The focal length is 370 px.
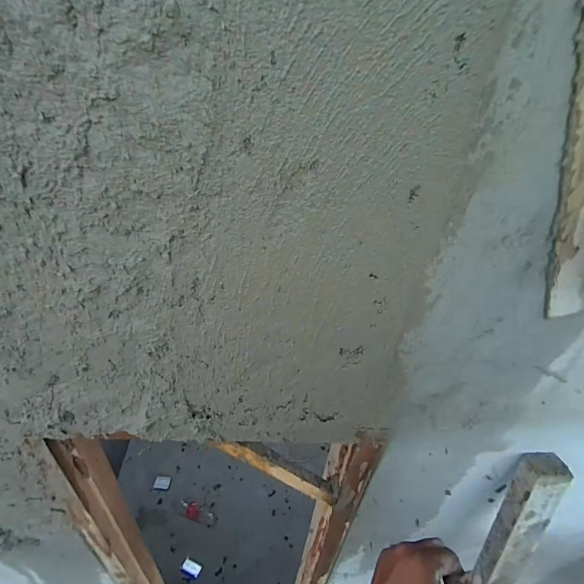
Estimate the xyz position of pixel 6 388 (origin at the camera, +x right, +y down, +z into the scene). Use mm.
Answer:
(-380, 128, 493)

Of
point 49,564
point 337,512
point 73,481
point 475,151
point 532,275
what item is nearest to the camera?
point 475,151

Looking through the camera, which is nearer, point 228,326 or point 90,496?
point 228,326

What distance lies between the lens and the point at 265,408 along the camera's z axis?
0.530 m

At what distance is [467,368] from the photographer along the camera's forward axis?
1.591ft

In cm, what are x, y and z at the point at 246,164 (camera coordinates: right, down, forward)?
(-3.9, -10.8, 31.5)

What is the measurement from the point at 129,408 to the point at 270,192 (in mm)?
376

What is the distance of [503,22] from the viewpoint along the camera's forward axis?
10.23 inches

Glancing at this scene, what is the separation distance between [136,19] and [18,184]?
173 mm

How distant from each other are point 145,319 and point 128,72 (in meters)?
0.245

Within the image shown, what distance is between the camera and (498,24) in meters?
0.260

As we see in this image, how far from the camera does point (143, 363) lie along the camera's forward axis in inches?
18.24

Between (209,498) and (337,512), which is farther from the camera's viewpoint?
(209,498)

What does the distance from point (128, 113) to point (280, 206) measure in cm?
14.0

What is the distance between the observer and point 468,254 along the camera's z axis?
377mm

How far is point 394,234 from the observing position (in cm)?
36.1

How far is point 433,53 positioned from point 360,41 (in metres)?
0.055

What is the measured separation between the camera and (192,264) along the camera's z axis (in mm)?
373

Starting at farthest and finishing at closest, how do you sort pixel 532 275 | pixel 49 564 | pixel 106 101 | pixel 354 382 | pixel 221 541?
pixel 221 541, pixel 49 564, pixel 354 382, pixel 532 275, pixel 106 101

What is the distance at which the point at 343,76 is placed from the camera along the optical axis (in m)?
0.277

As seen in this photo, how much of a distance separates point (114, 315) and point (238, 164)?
0.228m

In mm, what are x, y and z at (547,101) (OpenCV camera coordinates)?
(200, -149, 290)

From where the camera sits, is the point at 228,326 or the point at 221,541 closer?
the point at 228,326
